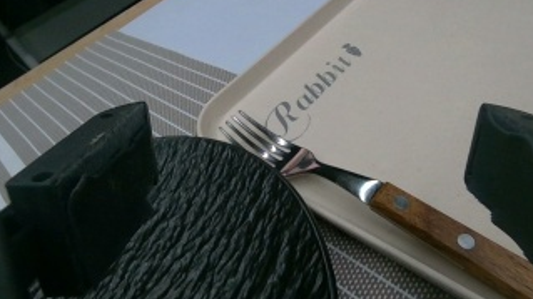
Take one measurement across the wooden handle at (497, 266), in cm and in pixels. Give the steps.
True span ≈ 1.4 cm
Opposite edges: (487, 285), (507, 250)
Span in pixels = √((507 − 487)² + (285 − 250)²) = 40 px
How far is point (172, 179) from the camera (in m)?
0.195
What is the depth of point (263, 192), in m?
0.169
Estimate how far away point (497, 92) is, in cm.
20.1
